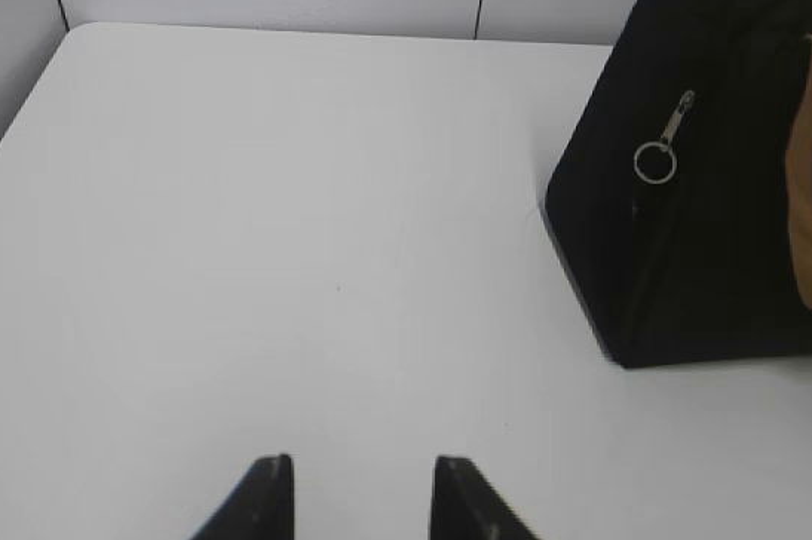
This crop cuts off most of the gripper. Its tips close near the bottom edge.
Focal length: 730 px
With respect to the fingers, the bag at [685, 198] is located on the right.
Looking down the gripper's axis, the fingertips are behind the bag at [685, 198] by 25.8 cm.
